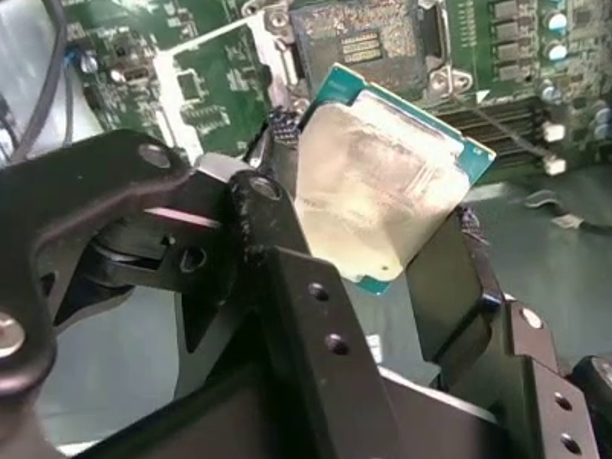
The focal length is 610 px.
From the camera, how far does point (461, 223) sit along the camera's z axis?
14.4cm

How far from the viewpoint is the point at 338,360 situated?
76mm

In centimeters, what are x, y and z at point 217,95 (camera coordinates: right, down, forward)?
(-4.5, -6.9, 31.2)

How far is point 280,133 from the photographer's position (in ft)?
0.452

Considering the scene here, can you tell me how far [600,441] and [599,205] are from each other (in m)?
0.227

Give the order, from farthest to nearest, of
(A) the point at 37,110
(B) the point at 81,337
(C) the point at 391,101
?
(B) the point at 81,337 > (A) the point at 37,110 > (C) the point at 391,101

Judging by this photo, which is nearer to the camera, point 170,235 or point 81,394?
point 170,235

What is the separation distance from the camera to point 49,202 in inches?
3.25

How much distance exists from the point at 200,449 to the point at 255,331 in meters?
0.026

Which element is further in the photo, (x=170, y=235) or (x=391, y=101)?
(x=391, y=101)

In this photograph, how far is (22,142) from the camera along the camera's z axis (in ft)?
0.868

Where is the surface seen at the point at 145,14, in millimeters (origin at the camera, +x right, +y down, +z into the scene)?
(-76, -103, 290)

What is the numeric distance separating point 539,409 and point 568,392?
1.2 cm

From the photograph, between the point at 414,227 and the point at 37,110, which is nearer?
the point at 414,227

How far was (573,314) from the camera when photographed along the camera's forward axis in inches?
9.82

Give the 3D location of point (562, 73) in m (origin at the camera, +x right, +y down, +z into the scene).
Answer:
(0.127, -0.077, 0.296)

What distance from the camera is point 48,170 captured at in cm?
8.8

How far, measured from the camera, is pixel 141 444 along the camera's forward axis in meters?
0.062

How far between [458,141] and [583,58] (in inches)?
7.59

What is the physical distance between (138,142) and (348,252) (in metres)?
0.068

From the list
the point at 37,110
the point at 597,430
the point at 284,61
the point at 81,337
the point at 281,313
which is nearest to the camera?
the point at 281,313

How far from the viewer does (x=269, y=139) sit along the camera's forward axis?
13.8cm

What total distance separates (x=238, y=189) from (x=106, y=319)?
0.236m
